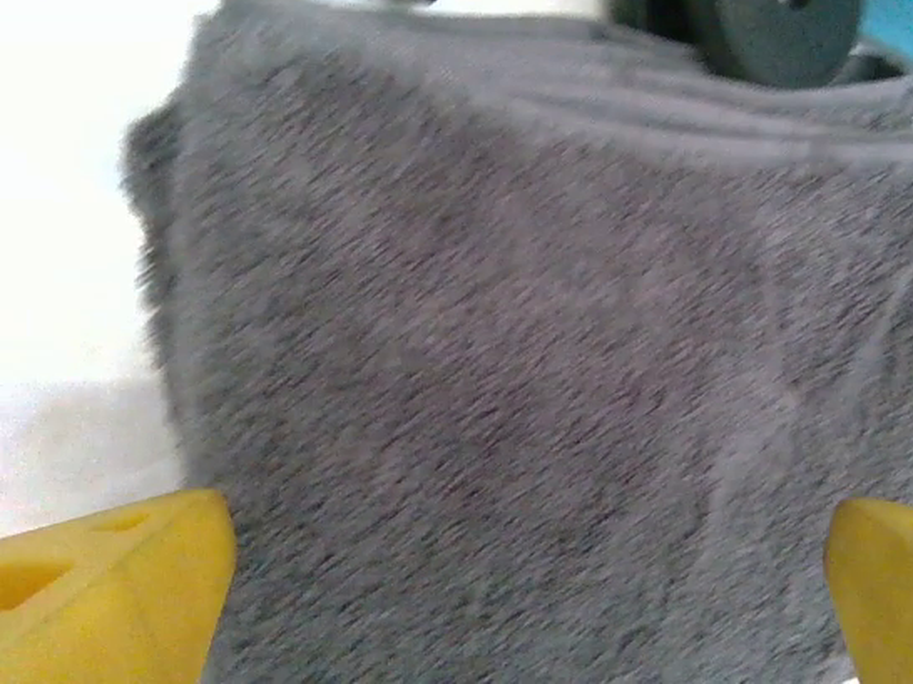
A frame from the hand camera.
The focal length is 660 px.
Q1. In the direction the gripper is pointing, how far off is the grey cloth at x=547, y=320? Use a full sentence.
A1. Counting only the direction the gripper points, the grey cloth at x=547, y=320 is ahead of the jaw tips by 6.3 cm.

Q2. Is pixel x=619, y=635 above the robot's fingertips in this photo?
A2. No.

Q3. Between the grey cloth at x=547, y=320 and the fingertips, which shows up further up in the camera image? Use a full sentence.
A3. The grey cloth at x=547, y=320 is further up in the camera image.

